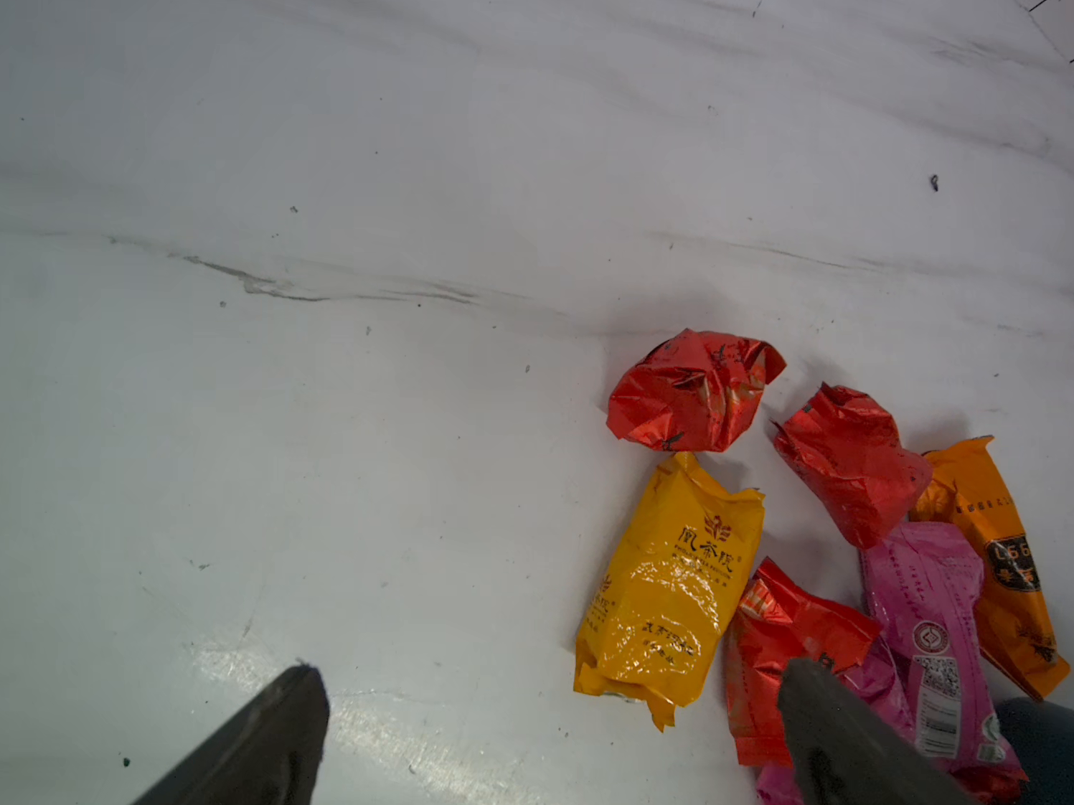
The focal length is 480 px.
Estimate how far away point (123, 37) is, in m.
0.191
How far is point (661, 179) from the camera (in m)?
0.252
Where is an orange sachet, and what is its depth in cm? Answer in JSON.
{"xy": [966, 498], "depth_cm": 26.6}
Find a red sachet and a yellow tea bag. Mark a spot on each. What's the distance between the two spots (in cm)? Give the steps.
Red sachet: at (684, 402), depth ≈ 20.9 cm
Yellow tea bag: at (660, 611), depth ≈ 20.9 cm
Gap in the image plane ≈ 8.6 cm
Depth gap = 20.9 − 20.9 = 0.0 cm
Straight-line distance = √(gap in the image plane² + depth gap²) = √(8.6² + 0.0²) = 8.6 cm
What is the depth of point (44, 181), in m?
0.181
